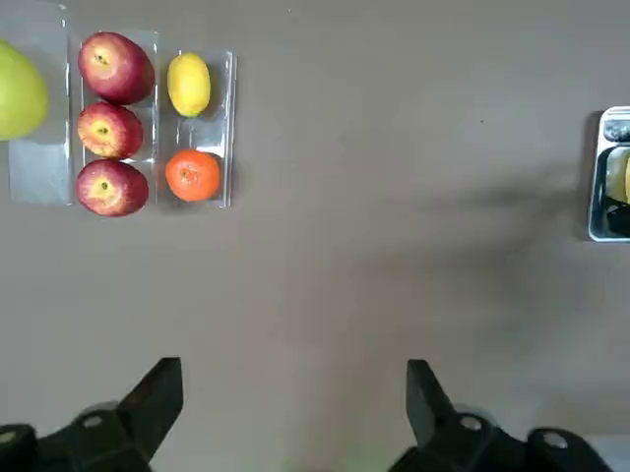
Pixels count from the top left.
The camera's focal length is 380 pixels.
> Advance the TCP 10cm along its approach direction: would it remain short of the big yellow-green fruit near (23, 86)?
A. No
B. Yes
B
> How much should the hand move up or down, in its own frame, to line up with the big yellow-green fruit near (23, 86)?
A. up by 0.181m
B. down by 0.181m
A
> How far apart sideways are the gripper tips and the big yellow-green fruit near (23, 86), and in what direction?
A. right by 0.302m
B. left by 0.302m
B
